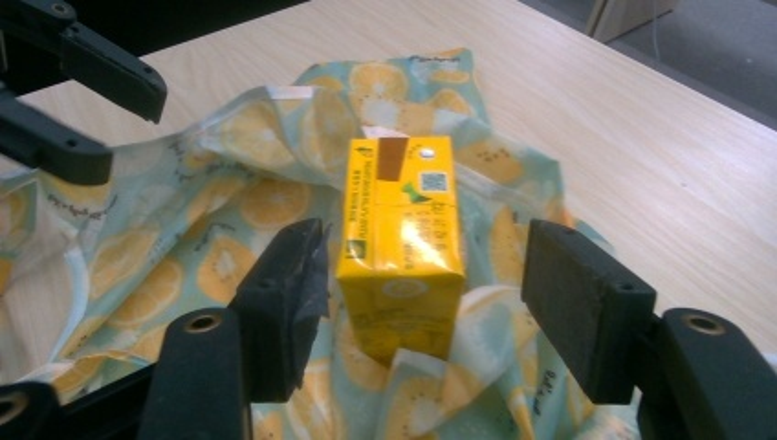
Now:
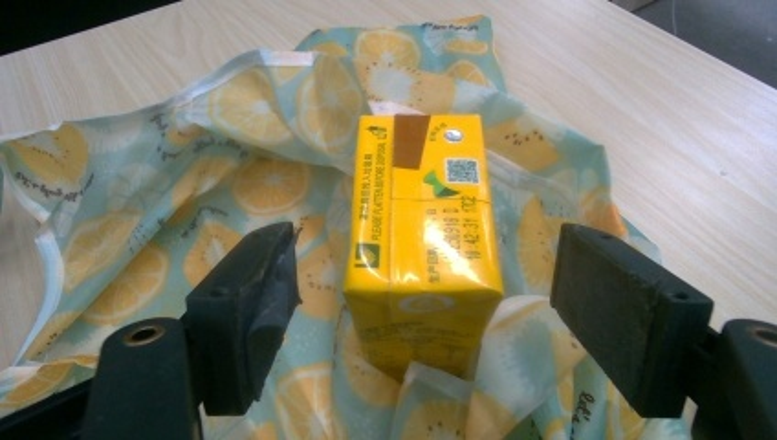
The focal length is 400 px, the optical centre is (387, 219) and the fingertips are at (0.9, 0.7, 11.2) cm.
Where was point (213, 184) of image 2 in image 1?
[223, 202]
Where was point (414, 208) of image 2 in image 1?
[394, 212]
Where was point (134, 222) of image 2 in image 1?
[153, 237]
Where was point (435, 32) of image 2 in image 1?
[421, 63]
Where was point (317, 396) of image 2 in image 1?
[318, 389]
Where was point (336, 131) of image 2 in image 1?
[333, 153]
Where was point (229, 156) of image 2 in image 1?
[238, 178]
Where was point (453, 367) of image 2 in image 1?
[434, 353]
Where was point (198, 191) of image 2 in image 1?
[210, 209]
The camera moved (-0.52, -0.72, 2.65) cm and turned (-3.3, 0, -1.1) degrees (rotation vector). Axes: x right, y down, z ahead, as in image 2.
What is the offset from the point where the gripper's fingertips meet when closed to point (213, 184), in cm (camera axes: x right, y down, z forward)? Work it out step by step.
In image 1: (223, 202)
Lens distortion: small
With the camera's turn undone = (223, 202) rotated by (3.3, 0, 1.1) degrees = (223, 176)
Shift in x = 223 - 213 = 10 px
Pixels from centre = 223 - 387 = -164 px
Depth = (focal length × move right - pixels from centre × move ahead) / shift = (400 × (-0.52) - (-164) × 2.65) / 10 = (-208 - (-434.6)) / 10 = 226.6 / 10 = 22.7 cm
Right of the camera = (x - centre x) × depth / focal length = (213 - 387) × 22.7 / 400 = -9.9 cm
Down from the camera = (y - centre y) × depth / focal length = (184 - 219) × 22.7 / 400 = -2.0 cm
From the fingertips = (right, down, depth) - fingertips = (-9.9, -2.0, 22.7) - (0.9, 0.7, 11.2) = (-10.8, -2.7, 11.5) cm
If I closed now, would that point be between the fingertips? no
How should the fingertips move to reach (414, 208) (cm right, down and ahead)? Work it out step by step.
In image 1: (394, 212)
Lens distortion: small
With the camera's turn undone = (394, 212) rotated by (3.3, 0, 1.1) degrees = (394, 189)
Shift in x = 394 - 414 = -20 px
Pixels from centre = 394 - 387 = 7 px
Depth = (focal length × move right - pixels from centre × move ahead) / shift = (400 × (-0.52) - 7 × 2.65) / (-20) = (-208 - 18.55) / (-20) = -226.55 / (-20) = 11.3 cm
Right of the camera = (x - centre x) × depth / focal length = (414 - 387) × 11.3 / 400 = 0.8 cm
Down from the camera = (y - centre y) × depth / focal length = (208 - 219) × 11.3 / 400 = -0.3 cm
From the fingertips = (right, down, depth) - fingertips = (0.8, -0.3, 11.3) - (0.9, 0.7, 11.2) = (-0.1, -1.0, 0.1) cm
If I closed now, would that point be between the fingertips? yes
